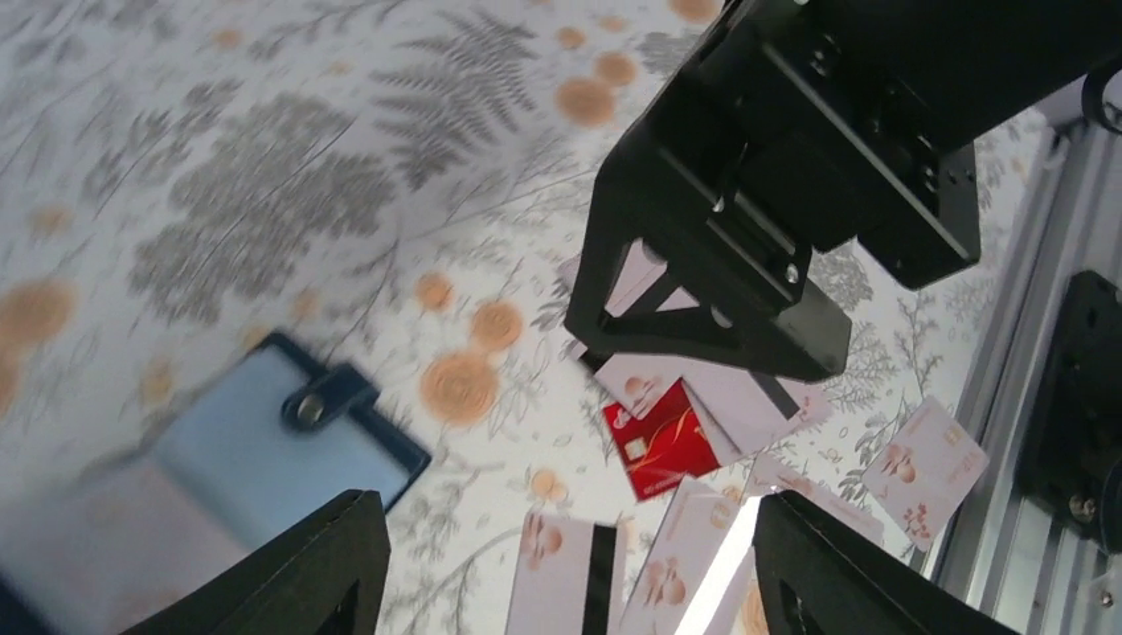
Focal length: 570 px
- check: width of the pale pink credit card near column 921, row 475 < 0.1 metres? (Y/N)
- Y
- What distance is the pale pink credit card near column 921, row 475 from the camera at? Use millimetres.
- 344 millimetres
